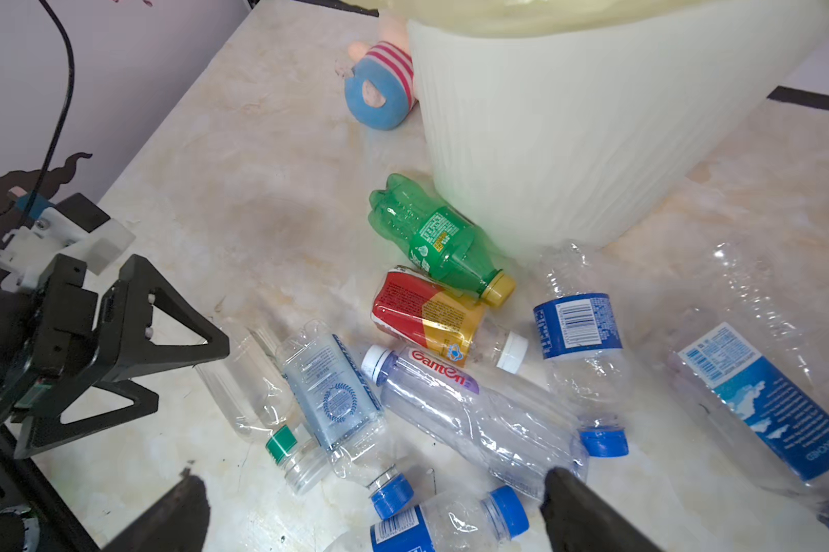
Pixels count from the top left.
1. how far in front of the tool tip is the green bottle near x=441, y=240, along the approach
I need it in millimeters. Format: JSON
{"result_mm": 232}
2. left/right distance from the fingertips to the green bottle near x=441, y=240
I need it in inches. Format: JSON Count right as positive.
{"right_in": 2.5}
